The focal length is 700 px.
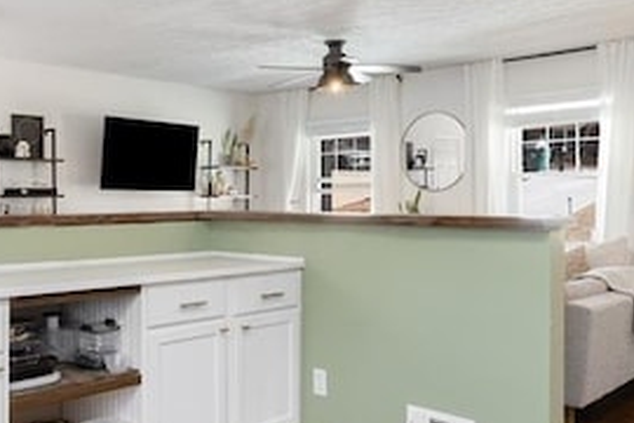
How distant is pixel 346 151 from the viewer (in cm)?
776

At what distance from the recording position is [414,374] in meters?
2.92

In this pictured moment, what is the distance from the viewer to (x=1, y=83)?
5.87 m

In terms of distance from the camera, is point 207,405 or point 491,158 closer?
point 207,405

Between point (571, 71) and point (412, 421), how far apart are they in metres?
4.11

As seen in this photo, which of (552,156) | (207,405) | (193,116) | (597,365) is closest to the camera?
(207,405)

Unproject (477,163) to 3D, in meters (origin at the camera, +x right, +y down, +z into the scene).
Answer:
(1.40, -0.44, 6.51)

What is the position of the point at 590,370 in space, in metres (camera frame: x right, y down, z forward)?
(1.29, 0.76, 3.58)

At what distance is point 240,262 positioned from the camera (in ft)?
10.8

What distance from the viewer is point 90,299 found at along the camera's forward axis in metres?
2.59

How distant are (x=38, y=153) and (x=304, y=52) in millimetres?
2558

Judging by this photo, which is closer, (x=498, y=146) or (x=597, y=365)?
(x=597, y=365)

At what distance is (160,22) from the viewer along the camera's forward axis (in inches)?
186

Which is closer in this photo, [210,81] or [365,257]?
[365,257]

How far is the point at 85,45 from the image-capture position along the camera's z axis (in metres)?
5.41

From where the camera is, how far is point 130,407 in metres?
2.67

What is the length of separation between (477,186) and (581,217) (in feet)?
2.85

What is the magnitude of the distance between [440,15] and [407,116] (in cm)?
230

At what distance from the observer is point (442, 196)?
678cm

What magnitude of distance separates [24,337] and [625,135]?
473cm

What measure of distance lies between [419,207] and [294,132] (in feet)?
6.02

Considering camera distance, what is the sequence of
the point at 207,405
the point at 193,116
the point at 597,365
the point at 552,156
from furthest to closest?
1. the point at 193,116
2. the point at 552,156
3. the point at 597,365
4. the point at 207,405

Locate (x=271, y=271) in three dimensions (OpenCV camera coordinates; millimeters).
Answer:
(-216, 263, 3084)
